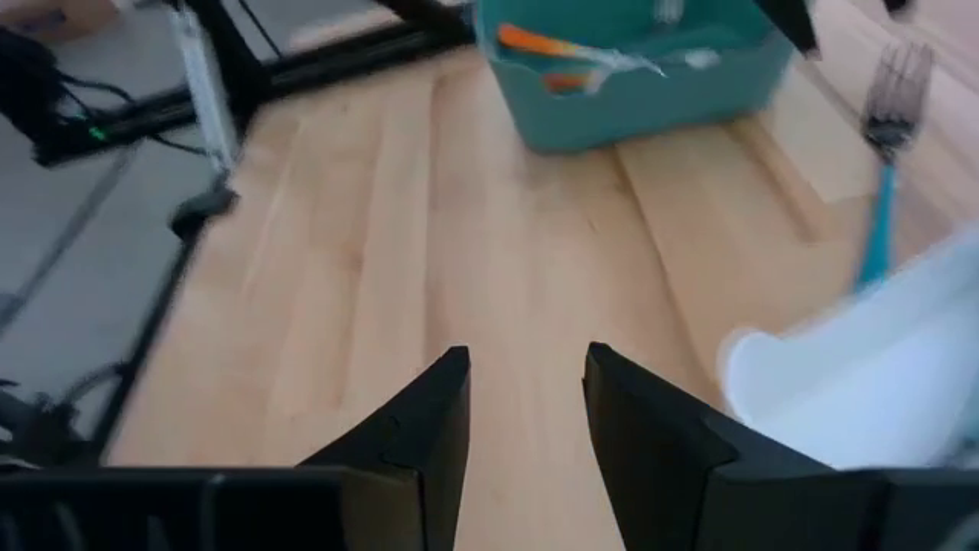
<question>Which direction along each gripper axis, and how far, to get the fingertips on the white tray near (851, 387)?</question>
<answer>right: 141 mm; down: 58 mm; forward: 79 mm</answer>
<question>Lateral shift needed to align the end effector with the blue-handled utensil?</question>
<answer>right: 250 mm</answer>
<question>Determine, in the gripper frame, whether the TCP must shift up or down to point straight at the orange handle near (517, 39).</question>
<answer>up</answer>
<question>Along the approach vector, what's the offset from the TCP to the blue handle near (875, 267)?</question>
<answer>129 mm</answer>
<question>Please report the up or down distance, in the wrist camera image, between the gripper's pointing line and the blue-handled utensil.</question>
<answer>up: 58 mm</answer>
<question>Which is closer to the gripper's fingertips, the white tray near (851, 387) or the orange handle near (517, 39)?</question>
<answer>the white tray</answer>
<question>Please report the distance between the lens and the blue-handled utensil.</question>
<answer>310 mm</answer>
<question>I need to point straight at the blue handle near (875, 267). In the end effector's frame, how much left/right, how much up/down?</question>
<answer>right: 178 mm; down: 23 mm</answer>
